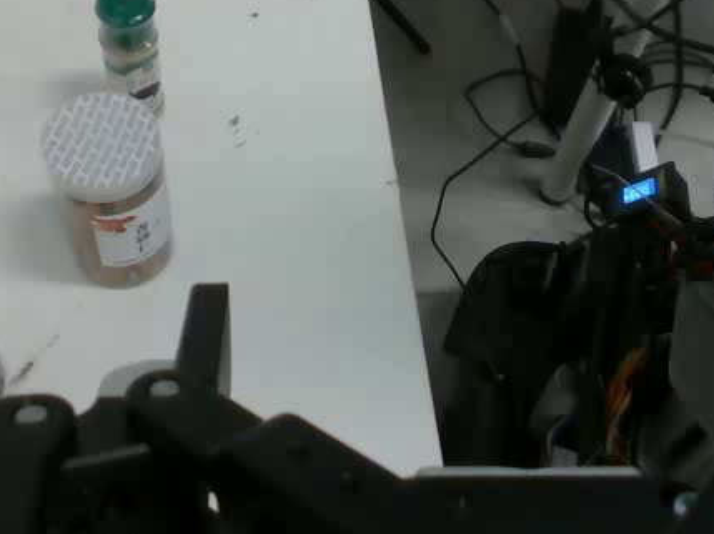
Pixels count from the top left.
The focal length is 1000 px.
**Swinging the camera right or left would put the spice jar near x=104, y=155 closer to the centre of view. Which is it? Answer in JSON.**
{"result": "left"}

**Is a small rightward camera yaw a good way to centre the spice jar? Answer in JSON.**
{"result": "no"}

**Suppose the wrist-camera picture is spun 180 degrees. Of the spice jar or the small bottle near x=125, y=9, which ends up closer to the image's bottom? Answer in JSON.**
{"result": "the small bottle"}

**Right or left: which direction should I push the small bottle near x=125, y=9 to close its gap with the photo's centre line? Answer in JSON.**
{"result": "right"}

